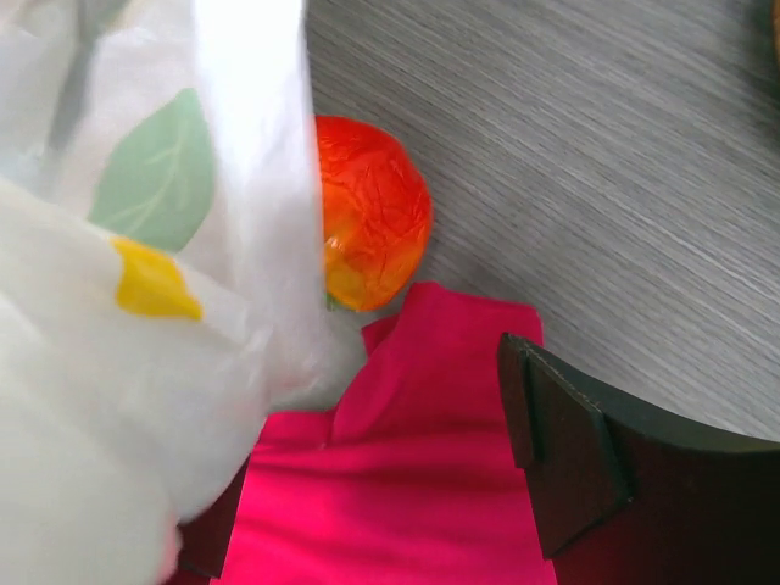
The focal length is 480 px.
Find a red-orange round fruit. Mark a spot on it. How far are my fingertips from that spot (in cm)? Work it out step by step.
Where the fingertips would meet: at (382, 349), depth ~ 14.9 cm
Red-orange round fruit: at (373, 226), depth ~ 15.9 cm
Forward = object depth - fingertip depth = 15.9 - 14.9 = 1.0 cm
Right of the fingertips ~ -0.3 cm
Down from the fingertips ~ -4.0 cm
Total distance = sqrt(forward**2 + right**2 + down**2) = sqrt(1.0**2 + (-0.3)**2 + (-4.0)**2) = 4.1 cm
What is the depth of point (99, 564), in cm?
7.1
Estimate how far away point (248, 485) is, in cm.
18.2
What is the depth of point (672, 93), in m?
0.204
